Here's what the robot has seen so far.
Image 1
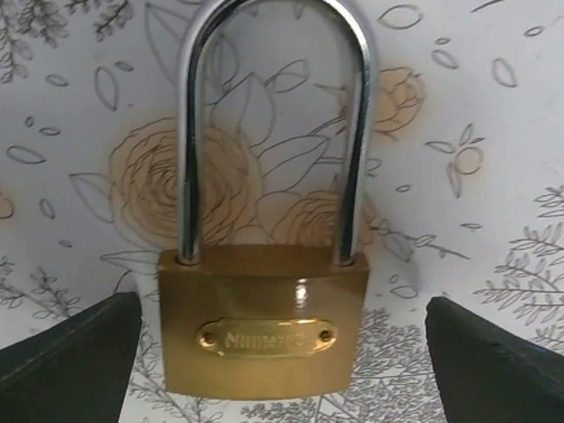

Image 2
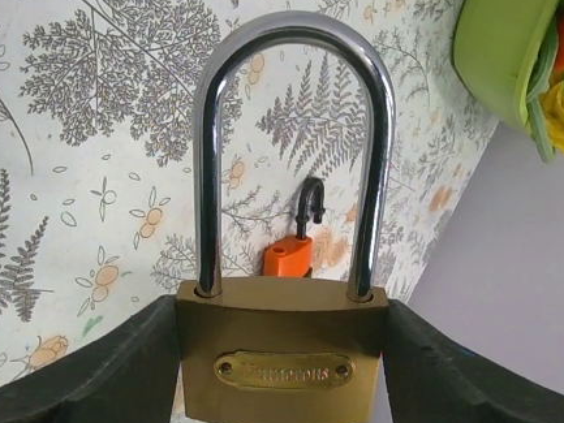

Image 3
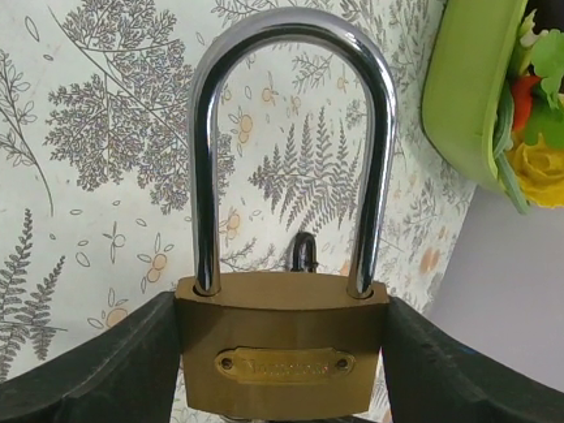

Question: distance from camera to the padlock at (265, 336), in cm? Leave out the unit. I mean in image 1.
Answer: 13.8

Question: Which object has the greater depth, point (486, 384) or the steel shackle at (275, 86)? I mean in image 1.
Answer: steel shackle at (275, 86)

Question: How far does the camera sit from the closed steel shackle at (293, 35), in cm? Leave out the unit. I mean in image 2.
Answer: 11.2

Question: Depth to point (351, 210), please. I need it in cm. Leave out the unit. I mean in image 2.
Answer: 44.7

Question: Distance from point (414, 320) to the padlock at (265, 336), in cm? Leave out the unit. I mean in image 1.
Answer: 5.3

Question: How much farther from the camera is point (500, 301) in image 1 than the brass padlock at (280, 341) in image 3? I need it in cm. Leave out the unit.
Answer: 2.7

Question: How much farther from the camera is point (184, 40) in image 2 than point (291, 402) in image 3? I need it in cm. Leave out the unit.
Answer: 8.5

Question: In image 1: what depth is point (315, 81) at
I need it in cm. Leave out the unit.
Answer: 12.6

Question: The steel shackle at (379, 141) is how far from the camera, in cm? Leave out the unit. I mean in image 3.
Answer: 11.4

